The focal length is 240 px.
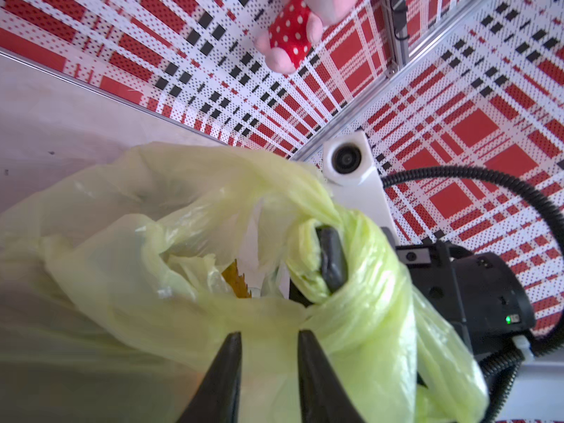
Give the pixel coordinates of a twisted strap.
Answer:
(358,292)

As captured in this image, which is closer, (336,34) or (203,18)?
(203,18)

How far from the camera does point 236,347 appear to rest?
0.08 metres

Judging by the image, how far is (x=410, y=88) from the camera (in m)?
0.72

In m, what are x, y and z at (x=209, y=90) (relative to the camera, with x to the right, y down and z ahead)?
(-0.157, -0.245, 0.501)

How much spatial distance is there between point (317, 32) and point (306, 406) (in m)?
0.42

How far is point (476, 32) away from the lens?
64.7cm

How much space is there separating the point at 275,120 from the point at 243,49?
22.6 cm

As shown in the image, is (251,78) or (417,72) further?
(417,72)

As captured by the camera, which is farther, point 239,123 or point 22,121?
point 239,123

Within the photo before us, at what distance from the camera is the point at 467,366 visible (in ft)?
0.37

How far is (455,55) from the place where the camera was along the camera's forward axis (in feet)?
2.19

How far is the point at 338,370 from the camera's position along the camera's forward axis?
96 millimetres

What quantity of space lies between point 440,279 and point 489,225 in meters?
0.62

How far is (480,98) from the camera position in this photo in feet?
2.08

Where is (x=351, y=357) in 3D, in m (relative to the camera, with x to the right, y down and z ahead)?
(0.027, 0.055, 0.097)

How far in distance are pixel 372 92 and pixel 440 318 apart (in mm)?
761

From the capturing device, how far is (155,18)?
1.156 feet
